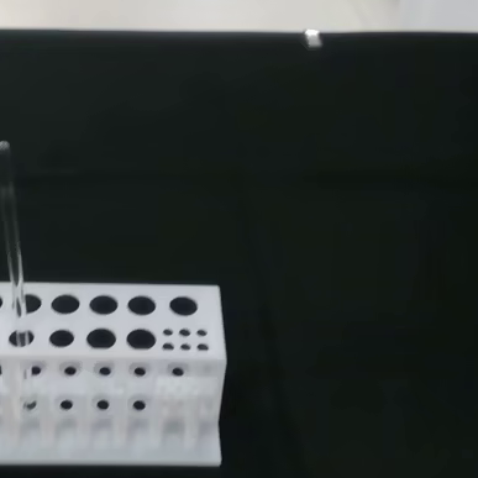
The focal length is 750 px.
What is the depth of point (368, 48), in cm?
105.9
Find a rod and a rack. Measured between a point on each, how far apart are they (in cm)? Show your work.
Rod: at (11, 232), depth ~ 49.8 cm
Rack: at (72, 402), depth ~ 59.2 cm
Offset across the image ~ 13.9 cm
Depth offset = 59.2 - 49.8 = 9.4 cm
Straight-line distance = sqrt(offset across the image**2 + depth offset**2) = sqrt(13.9**2 + 9.4**2) = 16.8 cm
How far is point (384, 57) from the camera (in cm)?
104.3
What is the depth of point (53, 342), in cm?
55.5
